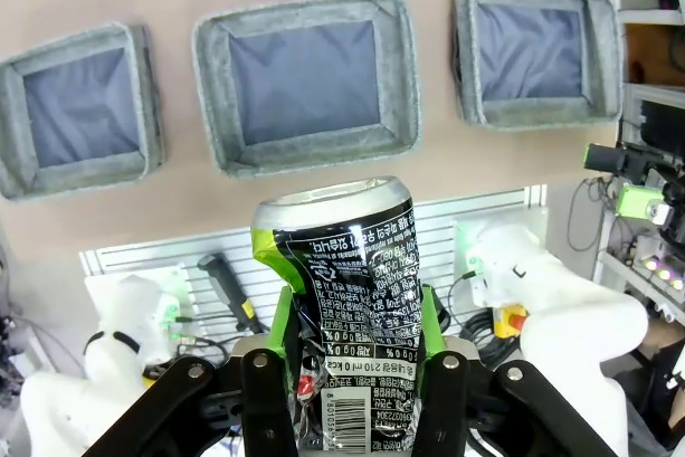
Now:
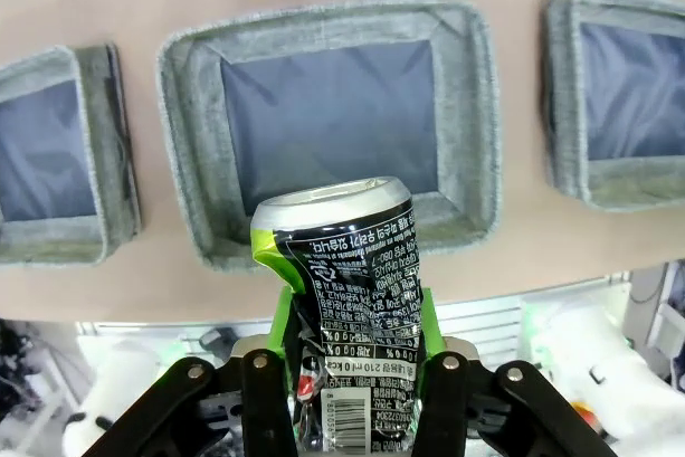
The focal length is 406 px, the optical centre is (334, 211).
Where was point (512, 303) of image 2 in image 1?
[446, 222]
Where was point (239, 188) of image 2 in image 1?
[240, 125]
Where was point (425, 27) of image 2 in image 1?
[369, 11]
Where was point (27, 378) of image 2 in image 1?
[11, 359]
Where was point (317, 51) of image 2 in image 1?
[296, 29]
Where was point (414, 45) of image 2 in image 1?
[361, 24]
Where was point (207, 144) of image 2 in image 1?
[219, 94]
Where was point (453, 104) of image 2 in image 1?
[388, 63]
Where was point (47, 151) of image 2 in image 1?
[85, 106]
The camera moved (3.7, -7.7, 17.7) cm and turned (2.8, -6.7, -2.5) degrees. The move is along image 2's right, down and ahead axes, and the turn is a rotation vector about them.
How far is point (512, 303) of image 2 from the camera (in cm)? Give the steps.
Match in image 1: (446, 222)
Lens distortion: too large to triangulate
Depth by eye ≈ 61.9 cm
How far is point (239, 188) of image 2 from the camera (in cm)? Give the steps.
Match in image 1: (240, 125)
Lens distortion: small
With the camera's turn undone = (240, 125) rotated by (-2.8, 6.7, 2.5) degrees = (293, 144)
Parallax in x = 293 − 239 = 54 px
Pixels from centre = 293 − 334 = -41 px
Depth = (focal length × move right − pixels from centre × move ahead) ÷ parallax = (406 × 3.7 − (-41) × 17.7) ÷ 54 = (1502.2 − (-725.7)) ÷ 54 = 2227.9 ÷ 54 = 41.3 cm
